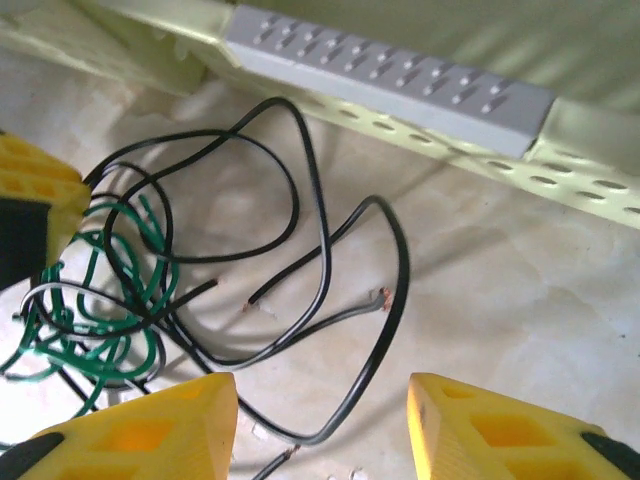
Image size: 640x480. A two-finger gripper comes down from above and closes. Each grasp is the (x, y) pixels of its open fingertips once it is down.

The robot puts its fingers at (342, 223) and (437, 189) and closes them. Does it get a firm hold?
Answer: No

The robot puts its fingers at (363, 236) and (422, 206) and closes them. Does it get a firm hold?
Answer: Yes

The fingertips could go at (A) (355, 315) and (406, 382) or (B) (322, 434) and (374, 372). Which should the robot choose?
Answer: A

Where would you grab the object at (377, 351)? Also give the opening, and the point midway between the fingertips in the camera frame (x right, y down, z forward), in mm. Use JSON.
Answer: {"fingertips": [[324, 367], [373, 441]], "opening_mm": 33, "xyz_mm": [11, 63, 155]}

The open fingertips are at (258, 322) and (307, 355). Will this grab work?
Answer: Yes

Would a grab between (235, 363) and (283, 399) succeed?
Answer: No

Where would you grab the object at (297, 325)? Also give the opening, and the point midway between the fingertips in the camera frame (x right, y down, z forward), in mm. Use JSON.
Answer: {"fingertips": [[294, 273], [352, 297]], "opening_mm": 27, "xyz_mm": [1, 18, 169]}

